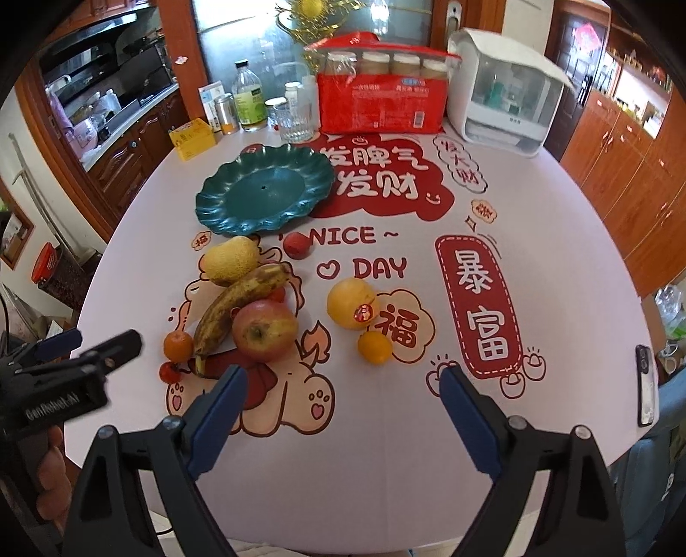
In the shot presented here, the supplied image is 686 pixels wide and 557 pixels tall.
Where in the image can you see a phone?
[645, 386]

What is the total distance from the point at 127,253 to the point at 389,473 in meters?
0.552

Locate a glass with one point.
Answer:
[294,122]

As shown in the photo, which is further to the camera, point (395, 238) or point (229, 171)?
point (229, 171)

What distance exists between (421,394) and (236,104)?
0.707 m

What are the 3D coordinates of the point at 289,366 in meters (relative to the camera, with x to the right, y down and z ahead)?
(-0.060, 0.078, 0.276)

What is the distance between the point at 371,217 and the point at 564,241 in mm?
382

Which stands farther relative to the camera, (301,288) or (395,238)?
(395,238)

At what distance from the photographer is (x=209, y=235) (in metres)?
0.372

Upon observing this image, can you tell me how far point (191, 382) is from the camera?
0.264 meters

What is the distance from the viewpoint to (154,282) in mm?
334

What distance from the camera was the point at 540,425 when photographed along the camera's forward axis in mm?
225

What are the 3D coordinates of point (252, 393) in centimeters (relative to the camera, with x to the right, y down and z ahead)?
(-10.0, 10.8, 26.0)

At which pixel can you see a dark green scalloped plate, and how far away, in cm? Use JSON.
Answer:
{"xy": [266, 193], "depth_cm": 40.3}

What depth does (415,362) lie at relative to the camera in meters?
0.275

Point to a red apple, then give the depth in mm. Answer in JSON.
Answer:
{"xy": [265, 330], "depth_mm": 239}

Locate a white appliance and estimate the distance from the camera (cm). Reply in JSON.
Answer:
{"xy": [506, 99], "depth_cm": 38.3}

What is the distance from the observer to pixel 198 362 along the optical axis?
0.256m

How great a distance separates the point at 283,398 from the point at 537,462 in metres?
0.249

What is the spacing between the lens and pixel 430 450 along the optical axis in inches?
8.98

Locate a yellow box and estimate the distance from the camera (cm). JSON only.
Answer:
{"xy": [192, 138], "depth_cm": 47.8}

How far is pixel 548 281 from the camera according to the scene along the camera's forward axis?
0.322 meters

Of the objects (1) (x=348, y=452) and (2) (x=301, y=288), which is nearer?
(1) (x=348, y=452)
